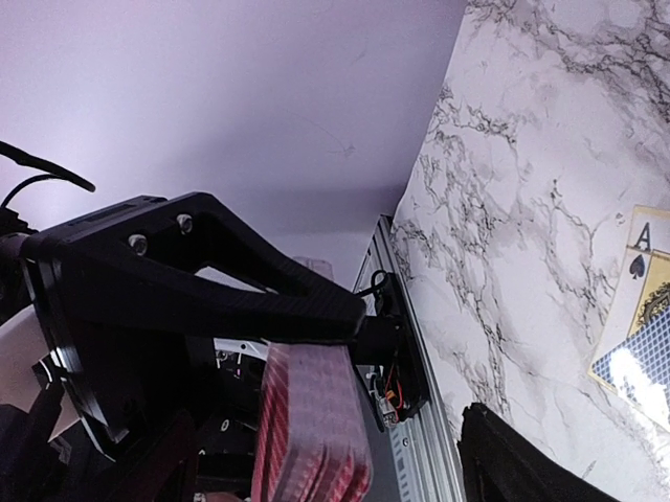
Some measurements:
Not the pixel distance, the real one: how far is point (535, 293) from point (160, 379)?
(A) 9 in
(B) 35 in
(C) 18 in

(A)

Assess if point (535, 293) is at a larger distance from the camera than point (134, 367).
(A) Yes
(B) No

(A)

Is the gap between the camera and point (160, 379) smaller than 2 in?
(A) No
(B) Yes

(A)

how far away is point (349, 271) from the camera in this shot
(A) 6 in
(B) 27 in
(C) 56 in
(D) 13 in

(B)

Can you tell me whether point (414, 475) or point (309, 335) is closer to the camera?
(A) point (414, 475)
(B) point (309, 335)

(B)

